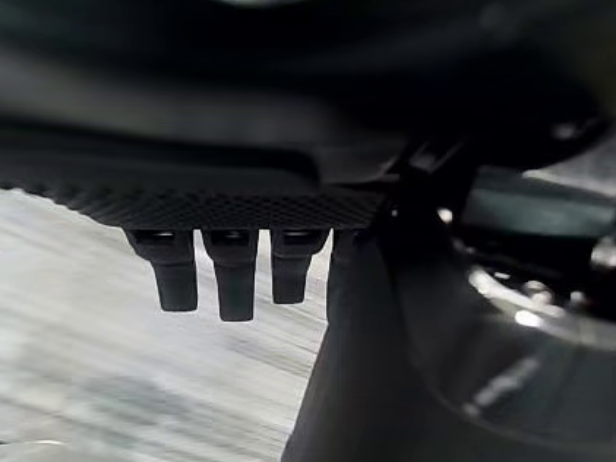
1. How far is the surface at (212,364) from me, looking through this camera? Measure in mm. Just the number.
587
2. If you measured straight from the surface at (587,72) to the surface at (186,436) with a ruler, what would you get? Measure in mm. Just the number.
597
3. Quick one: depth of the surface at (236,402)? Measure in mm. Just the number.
579
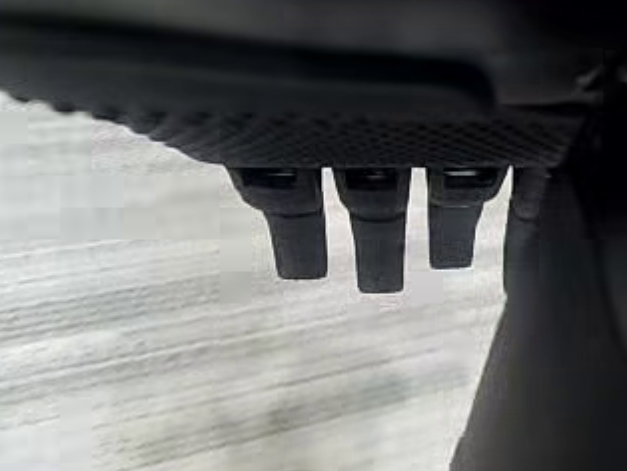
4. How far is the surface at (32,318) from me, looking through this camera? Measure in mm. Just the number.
587
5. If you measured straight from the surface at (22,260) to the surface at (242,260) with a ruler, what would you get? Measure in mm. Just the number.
185
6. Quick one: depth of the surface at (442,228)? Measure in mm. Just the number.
157
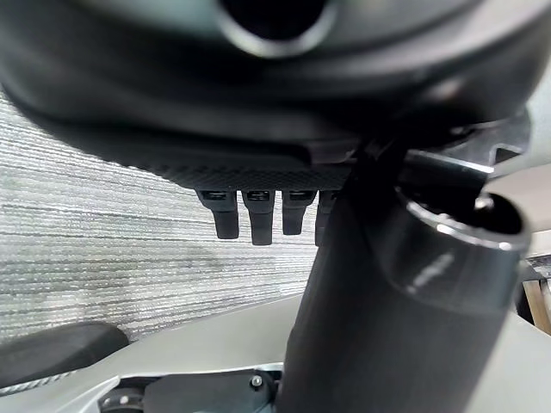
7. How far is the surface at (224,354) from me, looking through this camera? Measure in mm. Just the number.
122
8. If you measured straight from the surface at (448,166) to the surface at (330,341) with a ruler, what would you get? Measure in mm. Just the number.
47
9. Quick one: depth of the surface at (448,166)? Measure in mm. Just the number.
50
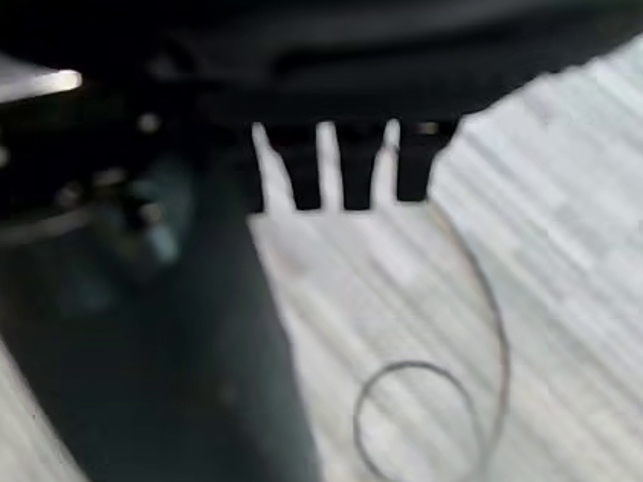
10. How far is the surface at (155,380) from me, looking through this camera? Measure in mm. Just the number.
62
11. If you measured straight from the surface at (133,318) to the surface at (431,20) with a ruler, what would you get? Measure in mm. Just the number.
49
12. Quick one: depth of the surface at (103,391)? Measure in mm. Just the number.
62
